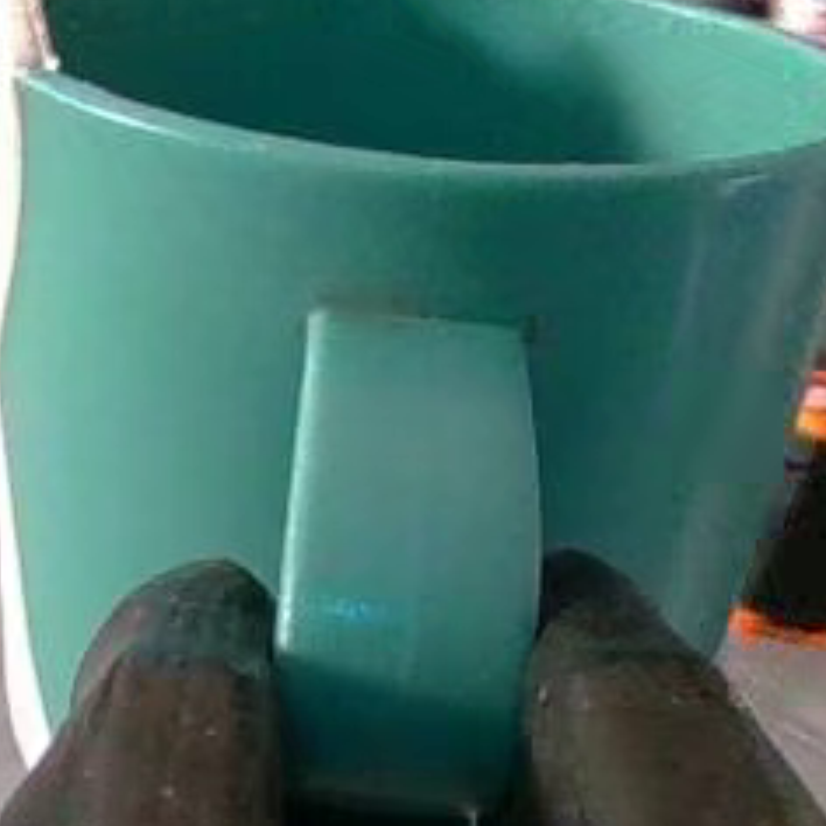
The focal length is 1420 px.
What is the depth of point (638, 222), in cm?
9.5
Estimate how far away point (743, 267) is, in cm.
10.4
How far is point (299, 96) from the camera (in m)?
0.179
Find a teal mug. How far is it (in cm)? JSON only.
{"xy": [414, 278], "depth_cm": 9.6}
